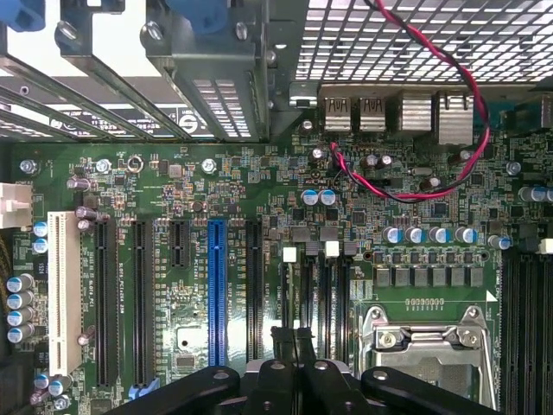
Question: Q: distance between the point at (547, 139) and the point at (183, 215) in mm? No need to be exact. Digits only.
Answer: 212

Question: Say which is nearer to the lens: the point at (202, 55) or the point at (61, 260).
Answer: point at (202, 55)

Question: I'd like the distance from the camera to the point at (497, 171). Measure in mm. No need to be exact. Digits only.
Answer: 192

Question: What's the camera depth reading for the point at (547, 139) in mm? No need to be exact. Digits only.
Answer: 193

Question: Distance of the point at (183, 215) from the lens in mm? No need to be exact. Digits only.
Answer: 190

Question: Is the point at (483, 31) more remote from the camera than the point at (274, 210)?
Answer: No

